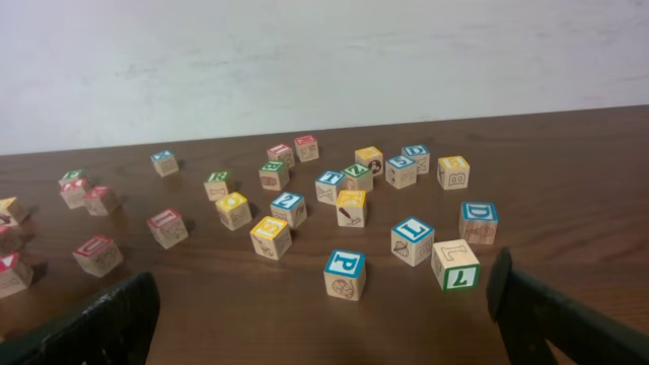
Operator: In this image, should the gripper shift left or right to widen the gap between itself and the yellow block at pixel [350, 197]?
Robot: Left
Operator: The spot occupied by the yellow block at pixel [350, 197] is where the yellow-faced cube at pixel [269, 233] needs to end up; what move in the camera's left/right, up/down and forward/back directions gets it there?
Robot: Right: 0.085 metres / up: 0.035 metres / forward: 0.034 metres
